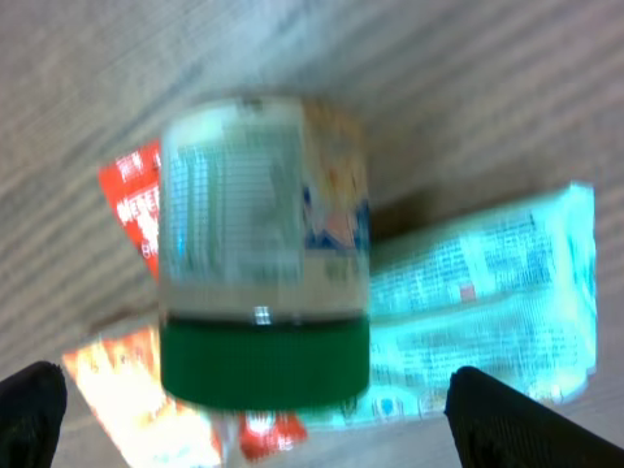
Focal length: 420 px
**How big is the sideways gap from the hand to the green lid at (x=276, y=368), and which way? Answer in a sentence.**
In the left-right direction, the green lid at (x=276, y=368) is displaced from the claw by 4 mm to the right.

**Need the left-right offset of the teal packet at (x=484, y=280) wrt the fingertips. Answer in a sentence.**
The left/right displacement of the teal packet at (x=484, y=280) relative to the tool tip is 82 mm to the right.

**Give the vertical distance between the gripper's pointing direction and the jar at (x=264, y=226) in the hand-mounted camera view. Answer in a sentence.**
In the gripper's own frame, the jar at (x=264, y=226)'s up/down displacement from the approach line is 28 mm up.

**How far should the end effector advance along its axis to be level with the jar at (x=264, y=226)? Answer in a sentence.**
Ignoring sideways offset, the jar at (x=264, y=226) is ahead of the fingertips along the gripper's pointing direction by 27 mm.

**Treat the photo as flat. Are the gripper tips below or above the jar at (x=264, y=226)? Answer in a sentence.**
In the photo, the gripper tips are below the jar at (x=264, y=226).

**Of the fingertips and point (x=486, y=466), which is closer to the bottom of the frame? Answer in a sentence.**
Point (x=486, y=466) is nearer the bottom of the frame than the fingertips.

